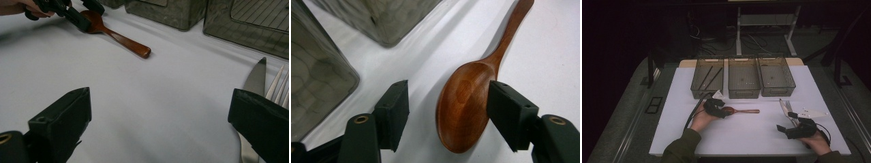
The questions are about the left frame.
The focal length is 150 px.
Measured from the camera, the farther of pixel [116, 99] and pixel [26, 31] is pixel [26, 31].
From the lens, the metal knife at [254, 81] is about 14.7 centimetres away.
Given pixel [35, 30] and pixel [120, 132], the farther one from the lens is pixel [35, 30].
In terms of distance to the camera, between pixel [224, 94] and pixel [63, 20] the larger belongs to pixel [63, 20].
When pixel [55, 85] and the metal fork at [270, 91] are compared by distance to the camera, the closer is the metal fork at [270, 91].
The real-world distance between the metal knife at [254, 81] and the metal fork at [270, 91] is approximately 1.6 centimetres.
